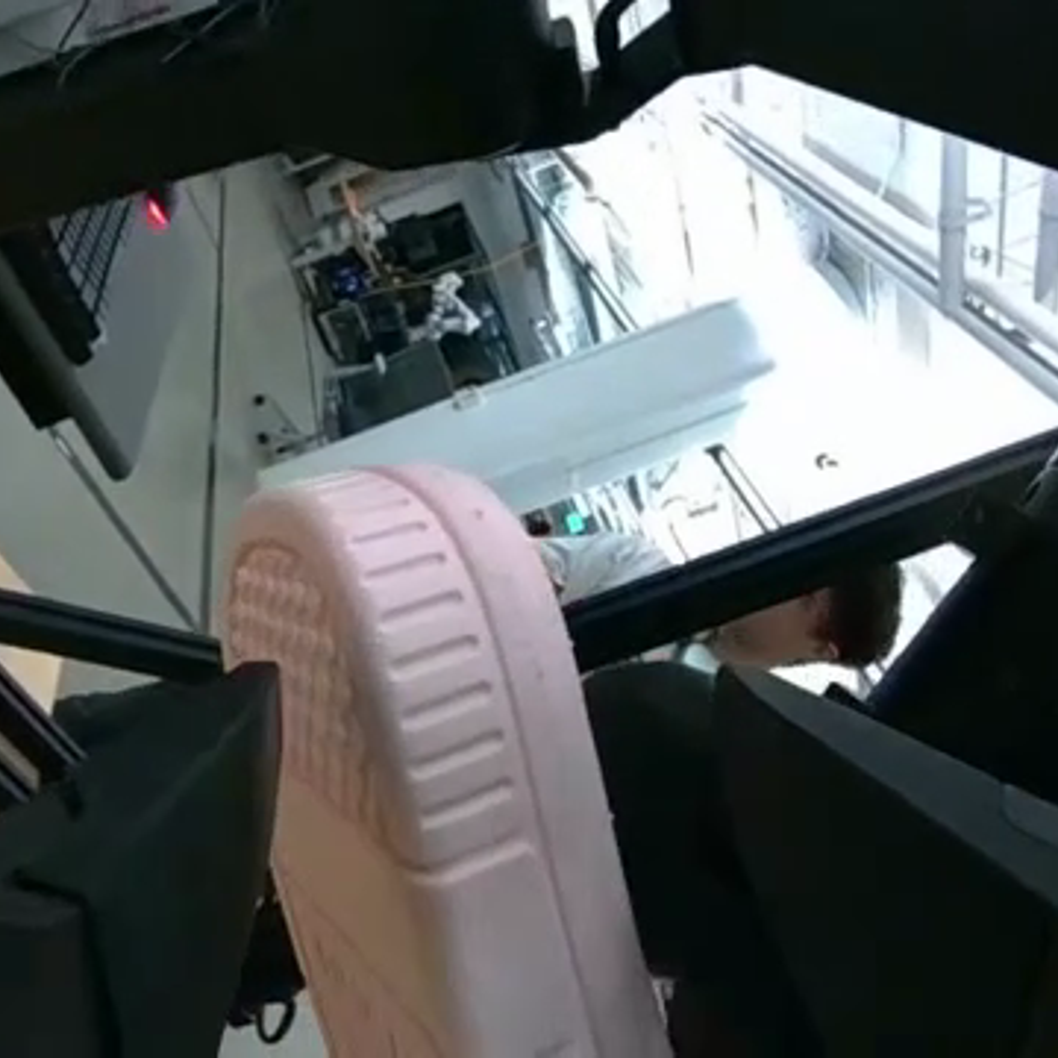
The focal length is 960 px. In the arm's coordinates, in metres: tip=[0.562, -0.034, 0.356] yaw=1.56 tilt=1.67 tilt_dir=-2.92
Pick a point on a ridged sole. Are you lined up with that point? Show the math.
Ridged sole: at (436, 677)
Going straight down, the gripper lands at: (370, 759)
Offset right in the picture ~ -0.008 m (measured parallel to the ground, though from here the point appears right of the landing spot)
Offset up in the picture ~ -0.007 m (measured parallel to the ground, though from here the point appears above the landing spot)
Picture right, in the arm's axes = (cos(yaw), sin(yaw)) = (cos(1.56), sin(1.56)) = (0.011, 1.000)
Picture up, in the arm's axes = (-sin(yaw), cos(yaw)) = (-1.000, 0.011)
Move = offset right * picture right + offset up * picture up = -0.008 * (0.011, 1.000) + (-0.007) * (-1.000, 0.011) = (0.007, -0.008) m
Goal = tip + move = (0.562, -0.034) + (0.007, -0.008) = (0.569, -0.042) m
Distance to move = sqrt(0.007**2 + (-0.008)**2) = 0.011 m
Lined up (within 0.02 m)? 0.011 < 0.02, so yes
